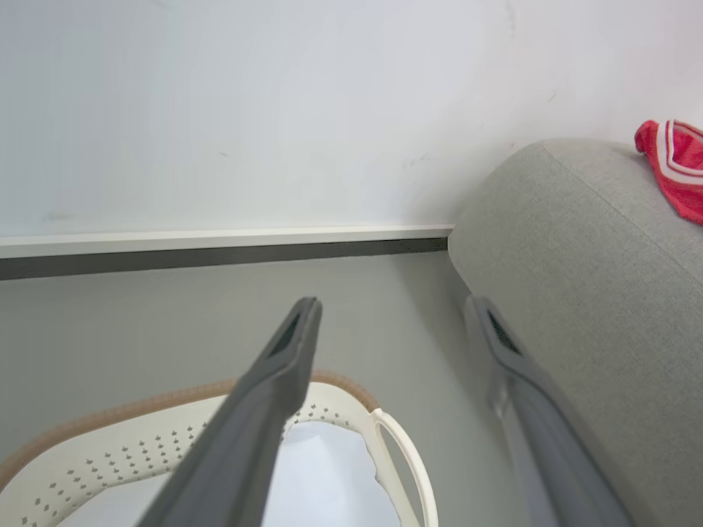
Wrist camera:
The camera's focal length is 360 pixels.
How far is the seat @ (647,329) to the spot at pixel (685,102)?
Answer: It's about 70.7 cm.
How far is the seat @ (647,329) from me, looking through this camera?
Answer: Depth: 32.3 cm.
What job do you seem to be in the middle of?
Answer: Possibly putting laundry in a basket
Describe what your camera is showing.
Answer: Two grey gripper fingers reach over a cream basket with a brown rim on a grey floor, next to a grey upholstered piece with a red and white cloth on it, in front of a white wall.
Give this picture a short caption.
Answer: Gripper above a basket beside grey furniture
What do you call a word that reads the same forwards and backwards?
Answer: A palindrome
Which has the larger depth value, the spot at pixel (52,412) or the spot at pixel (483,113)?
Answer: The spot at pixel (483,113) sits farther back.
